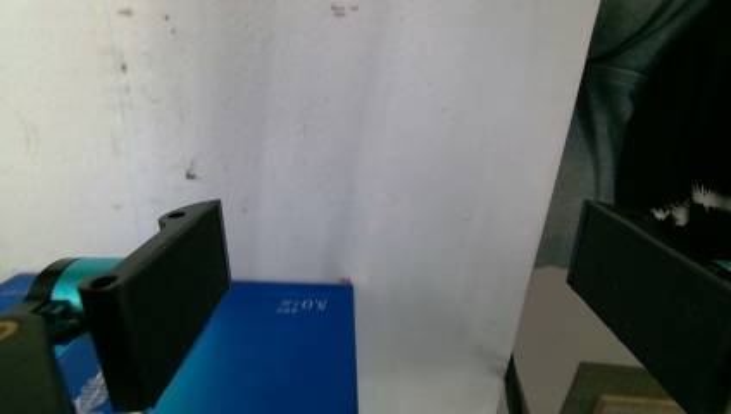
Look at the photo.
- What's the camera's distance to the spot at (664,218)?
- 14.4 in.
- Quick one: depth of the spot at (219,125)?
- 9.6 in.
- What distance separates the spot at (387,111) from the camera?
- 9.7 in.
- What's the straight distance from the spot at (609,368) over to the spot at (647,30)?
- 47.2 in.
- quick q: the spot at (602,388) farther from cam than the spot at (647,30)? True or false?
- True.
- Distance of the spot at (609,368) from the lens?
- 46.5 in.
